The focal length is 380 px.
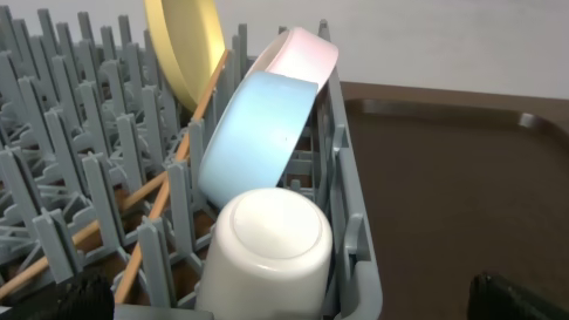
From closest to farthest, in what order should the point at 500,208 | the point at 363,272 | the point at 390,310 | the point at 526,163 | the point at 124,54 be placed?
the point at 363,272
the point at 390,310
the point at 500,208
the point at 526,163
the point at 124,54

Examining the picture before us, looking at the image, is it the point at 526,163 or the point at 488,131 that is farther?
the point at 488,131

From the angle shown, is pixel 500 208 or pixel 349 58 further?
pixel 349 58

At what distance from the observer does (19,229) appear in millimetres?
285

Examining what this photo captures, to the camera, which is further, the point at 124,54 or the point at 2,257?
the point at 124,54

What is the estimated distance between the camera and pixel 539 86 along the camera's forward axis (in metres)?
0.590

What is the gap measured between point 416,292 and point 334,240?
89mm

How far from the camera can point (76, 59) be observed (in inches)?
19.64

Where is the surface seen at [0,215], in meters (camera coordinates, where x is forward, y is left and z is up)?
(0.306, 0.230, -0.045)

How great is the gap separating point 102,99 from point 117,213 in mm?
240

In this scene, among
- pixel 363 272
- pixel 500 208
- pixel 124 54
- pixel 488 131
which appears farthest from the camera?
pixel 124 54

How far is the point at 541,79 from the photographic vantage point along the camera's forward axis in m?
0.584

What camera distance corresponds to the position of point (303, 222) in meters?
0.186

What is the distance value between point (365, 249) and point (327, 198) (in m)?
0.104

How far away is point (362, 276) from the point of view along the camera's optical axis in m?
0.167

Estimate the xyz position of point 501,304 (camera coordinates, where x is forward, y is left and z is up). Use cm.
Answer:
(8.2, -4.7, -3.1)

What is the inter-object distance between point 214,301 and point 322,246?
5.8cm

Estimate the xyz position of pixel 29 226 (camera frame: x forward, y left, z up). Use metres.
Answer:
(0.269, 0.181, -0.047)

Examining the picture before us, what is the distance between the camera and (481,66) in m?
0.578

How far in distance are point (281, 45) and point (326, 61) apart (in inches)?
2.08

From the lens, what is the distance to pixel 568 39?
1.807 feet

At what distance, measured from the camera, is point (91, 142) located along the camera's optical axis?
1.261 feet

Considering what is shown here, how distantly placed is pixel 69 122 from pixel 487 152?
0.476 metres
